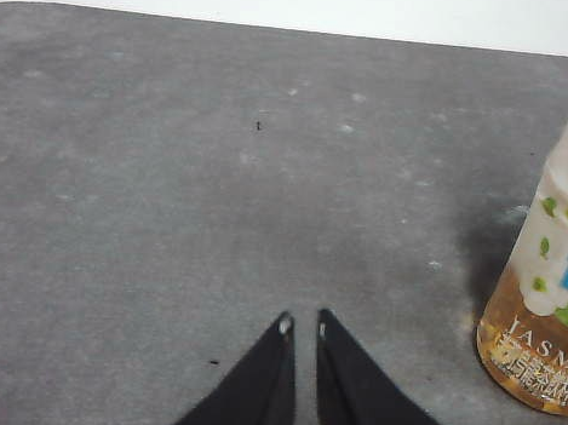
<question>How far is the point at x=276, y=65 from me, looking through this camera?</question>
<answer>Roughly 58.0 centimetres</answer>
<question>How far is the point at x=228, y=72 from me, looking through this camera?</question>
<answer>Roughly 55.5 centimetres</answer>
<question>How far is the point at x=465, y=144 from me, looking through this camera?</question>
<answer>Roughly 46.7 centimetres</answer>
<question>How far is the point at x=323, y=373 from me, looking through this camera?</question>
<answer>Roughly 10.5 centimetres</answer>
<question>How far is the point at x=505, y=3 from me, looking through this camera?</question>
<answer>Roughly 66.6 centimetres</answer>
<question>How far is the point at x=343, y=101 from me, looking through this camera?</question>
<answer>Roughly 52.0 centimetres</answer>
